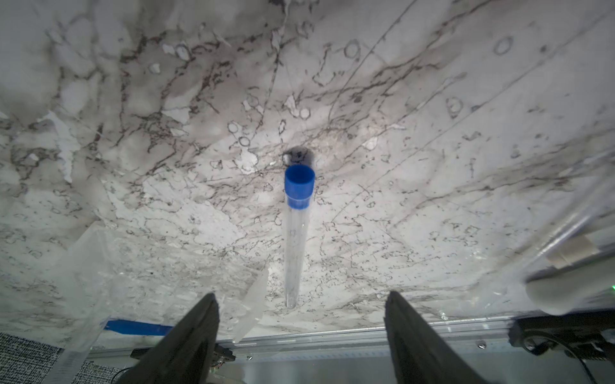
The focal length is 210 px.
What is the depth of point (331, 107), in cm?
9.3
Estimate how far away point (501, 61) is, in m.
0.08
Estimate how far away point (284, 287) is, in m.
0.21
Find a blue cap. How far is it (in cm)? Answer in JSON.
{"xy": [299, 176], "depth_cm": 10.6}
